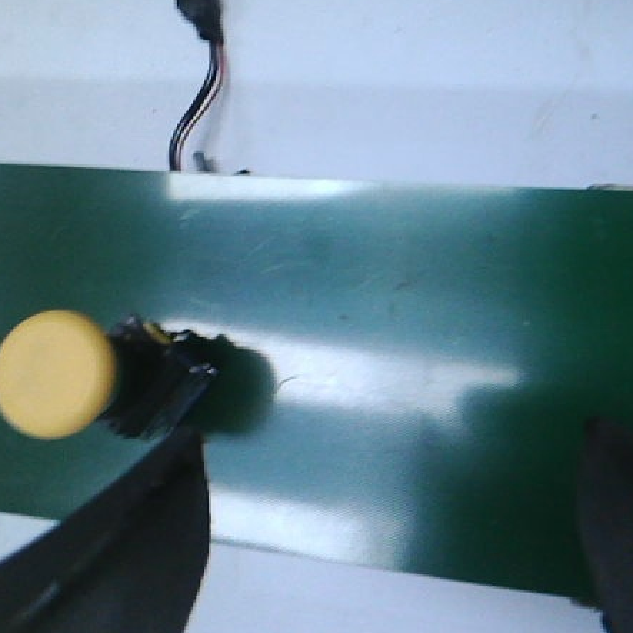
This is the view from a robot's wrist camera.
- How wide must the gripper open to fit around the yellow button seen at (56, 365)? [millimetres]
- Best guess: 32 mm.
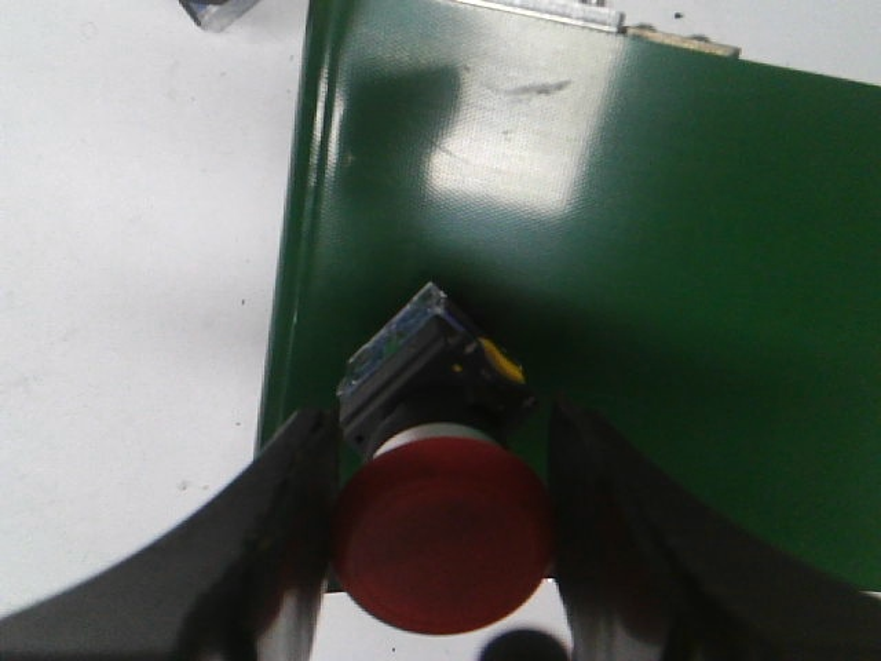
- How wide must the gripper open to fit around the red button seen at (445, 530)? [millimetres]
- Best guess: 36 mm.
